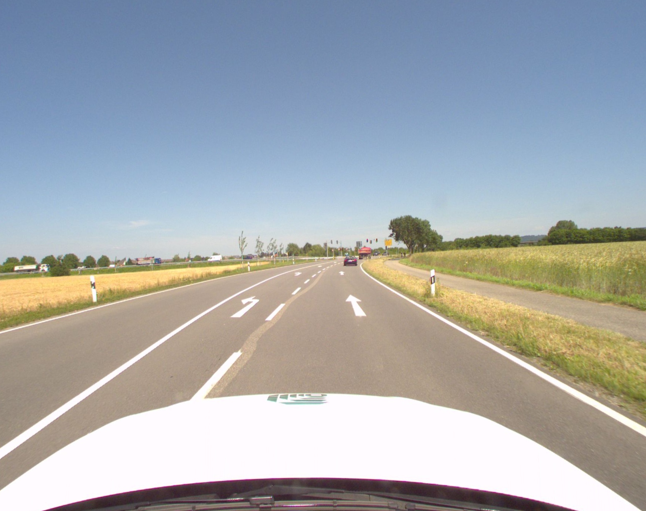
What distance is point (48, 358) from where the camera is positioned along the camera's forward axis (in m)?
5.34

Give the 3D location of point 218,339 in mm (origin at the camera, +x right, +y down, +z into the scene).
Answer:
(-1924, 1502, 6530)

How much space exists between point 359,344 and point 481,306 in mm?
4894

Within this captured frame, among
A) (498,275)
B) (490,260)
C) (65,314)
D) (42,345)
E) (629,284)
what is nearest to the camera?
(42,345)

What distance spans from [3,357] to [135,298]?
28.3ft

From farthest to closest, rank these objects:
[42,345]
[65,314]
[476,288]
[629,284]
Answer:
[476,288] > [629,284] > [65,314] > [42,345]

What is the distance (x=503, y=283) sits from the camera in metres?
17.9

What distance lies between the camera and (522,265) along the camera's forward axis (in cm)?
1988

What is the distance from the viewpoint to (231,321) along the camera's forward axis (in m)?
8.41

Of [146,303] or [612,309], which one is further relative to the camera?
[146,303]

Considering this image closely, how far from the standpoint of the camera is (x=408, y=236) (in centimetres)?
8084

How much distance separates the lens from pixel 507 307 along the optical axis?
961cm

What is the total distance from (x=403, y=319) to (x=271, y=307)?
12.8 ft

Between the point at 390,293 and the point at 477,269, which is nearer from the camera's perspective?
the point at 390,293

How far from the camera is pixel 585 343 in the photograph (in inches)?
235

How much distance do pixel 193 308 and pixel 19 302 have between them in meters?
15.4

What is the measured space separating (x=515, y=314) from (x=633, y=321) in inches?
92.4

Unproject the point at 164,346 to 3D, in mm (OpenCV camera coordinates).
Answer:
(-2714, 1532, 6034)

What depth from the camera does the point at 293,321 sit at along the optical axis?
326 inches

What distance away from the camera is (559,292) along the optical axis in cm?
1363

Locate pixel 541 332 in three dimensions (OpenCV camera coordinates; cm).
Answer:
(376, 131, 675)

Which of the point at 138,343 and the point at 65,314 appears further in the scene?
the point at 65,314

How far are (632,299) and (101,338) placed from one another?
13.1 m
